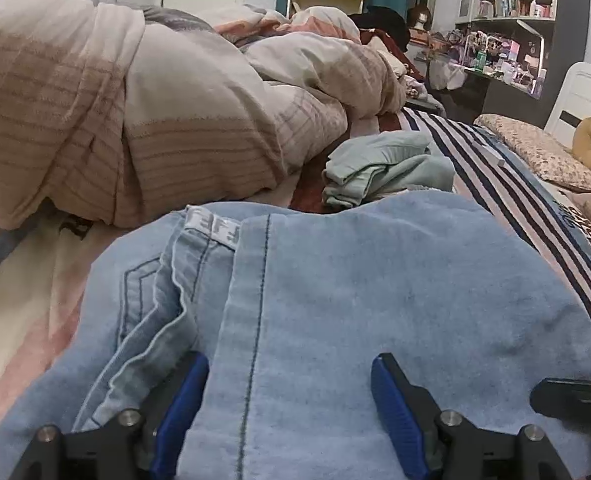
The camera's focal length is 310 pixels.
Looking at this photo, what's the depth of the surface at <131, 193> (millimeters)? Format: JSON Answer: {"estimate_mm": 278}
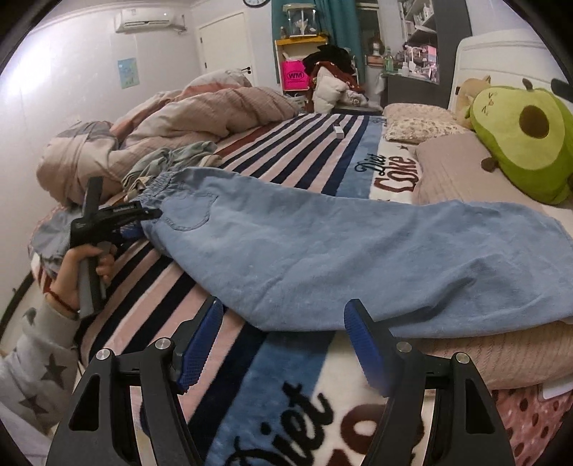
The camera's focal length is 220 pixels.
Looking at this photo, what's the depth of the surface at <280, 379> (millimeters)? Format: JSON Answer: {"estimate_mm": 186}
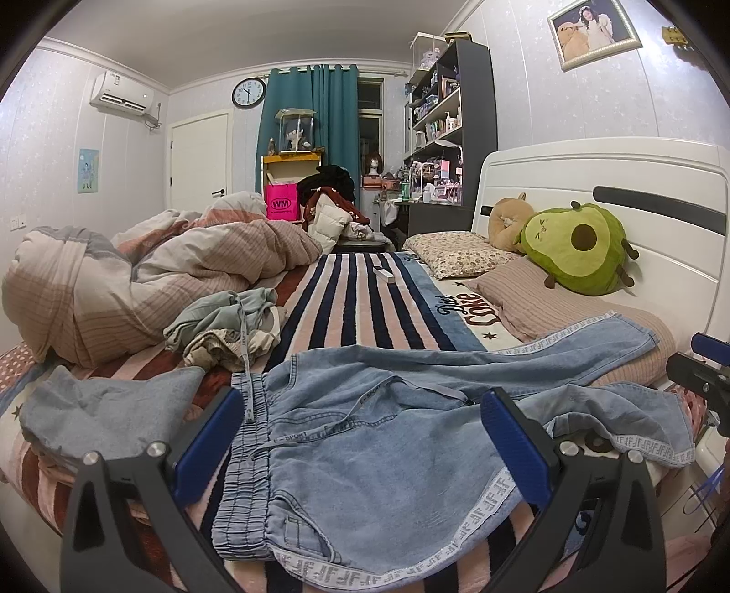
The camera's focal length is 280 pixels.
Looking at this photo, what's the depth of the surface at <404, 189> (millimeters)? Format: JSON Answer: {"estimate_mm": 1705}
